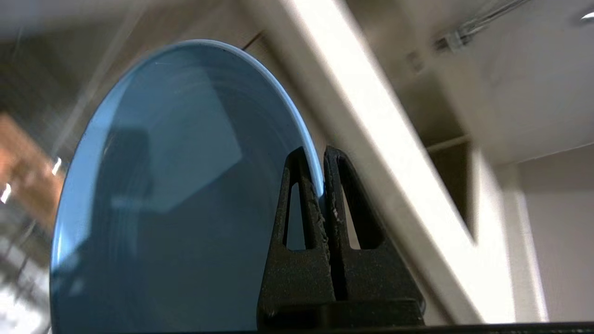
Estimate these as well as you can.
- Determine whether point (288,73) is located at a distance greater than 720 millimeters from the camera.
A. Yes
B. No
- B.
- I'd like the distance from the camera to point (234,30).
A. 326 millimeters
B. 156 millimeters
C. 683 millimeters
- A.
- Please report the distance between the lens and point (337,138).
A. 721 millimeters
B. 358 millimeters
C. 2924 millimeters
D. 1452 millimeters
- B.
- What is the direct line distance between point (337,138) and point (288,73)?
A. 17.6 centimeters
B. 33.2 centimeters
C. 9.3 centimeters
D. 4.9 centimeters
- C.
